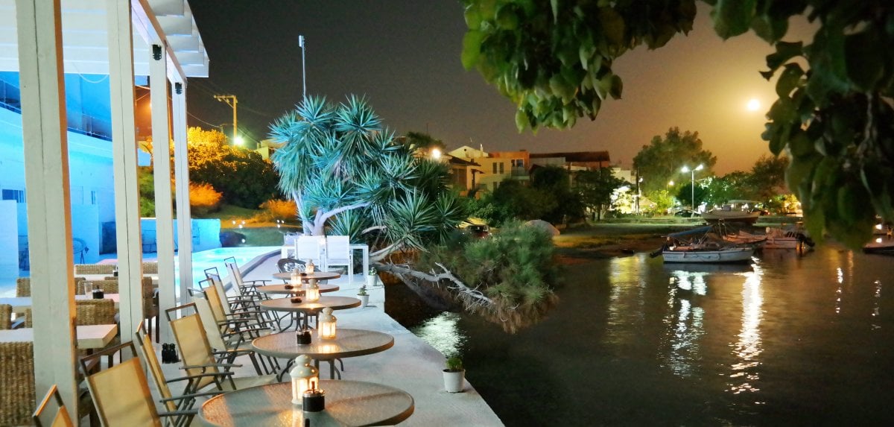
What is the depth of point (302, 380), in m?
3.213
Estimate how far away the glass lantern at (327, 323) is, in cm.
481.6
